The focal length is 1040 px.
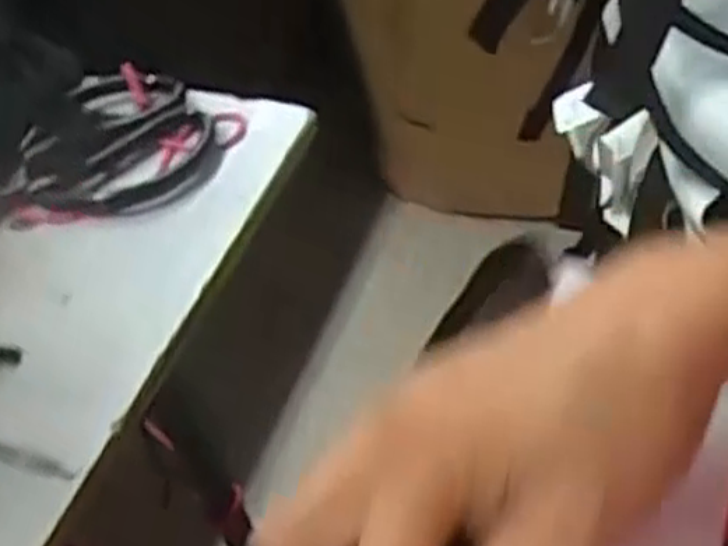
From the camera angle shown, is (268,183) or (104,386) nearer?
(104,386)

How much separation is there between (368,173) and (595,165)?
780mm

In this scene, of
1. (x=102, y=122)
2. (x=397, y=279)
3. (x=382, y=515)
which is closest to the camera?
(x=382, y=515)

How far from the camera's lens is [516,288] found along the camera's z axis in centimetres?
45.3

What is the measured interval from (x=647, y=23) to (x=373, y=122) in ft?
2.925

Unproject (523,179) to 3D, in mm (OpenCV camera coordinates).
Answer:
(180, -106, 1173)

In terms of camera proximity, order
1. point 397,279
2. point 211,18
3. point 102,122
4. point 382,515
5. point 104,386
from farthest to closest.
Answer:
point 397,279, point 211,18, point 102,122, point 104,386, point 382,515

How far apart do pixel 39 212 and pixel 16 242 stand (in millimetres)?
20

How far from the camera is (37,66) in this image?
1.922ft

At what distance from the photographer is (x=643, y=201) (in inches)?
27.18

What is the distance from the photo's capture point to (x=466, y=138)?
113.6 cm

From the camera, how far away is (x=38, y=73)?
1.907 ft

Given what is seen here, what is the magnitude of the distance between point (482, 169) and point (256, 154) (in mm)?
681

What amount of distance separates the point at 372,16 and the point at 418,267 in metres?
0.359

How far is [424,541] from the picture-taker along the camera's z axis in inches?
9.99

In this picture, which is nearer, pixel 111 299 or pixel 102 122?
pixel 111 299

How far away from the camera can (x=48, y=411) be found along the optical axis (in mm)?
442

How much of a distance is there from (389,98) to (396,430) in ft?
3.706

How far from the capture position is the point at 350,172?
1.426 metres

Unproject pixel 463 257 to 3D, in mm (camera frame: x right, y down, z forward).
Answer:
(136, -21, 1425)

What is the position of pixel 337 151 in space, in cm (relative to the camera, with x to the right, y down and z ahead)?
(-3.6, -16.5, 141.2)

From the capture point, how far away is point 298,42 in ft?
4.286

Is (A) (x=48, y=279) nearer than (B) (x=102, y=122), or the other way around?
(A) (x=48, y=279)
